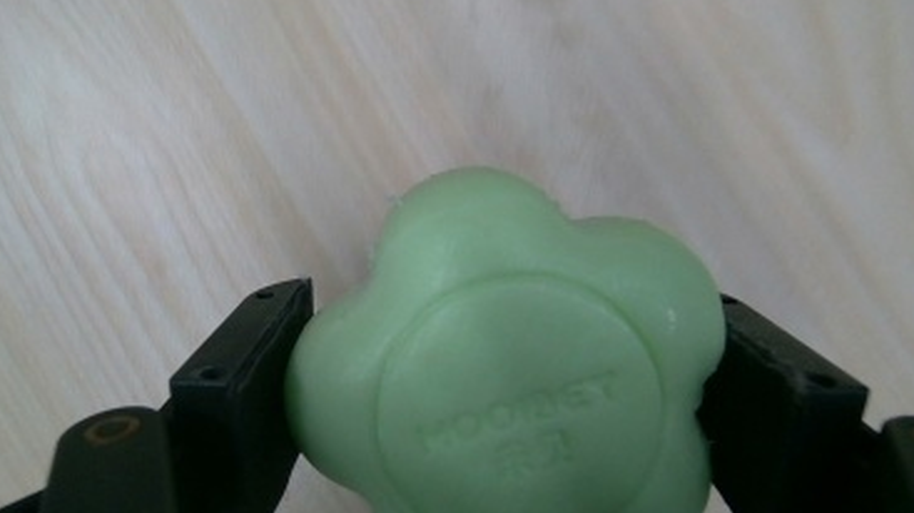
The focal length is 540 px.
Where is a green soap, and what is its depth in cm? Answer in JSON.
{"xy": [496, 377], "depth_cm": 6.8}
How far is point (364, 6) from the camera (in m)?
0.131
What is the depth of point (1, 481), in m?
0.128
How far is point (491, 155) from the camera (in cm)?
13.4
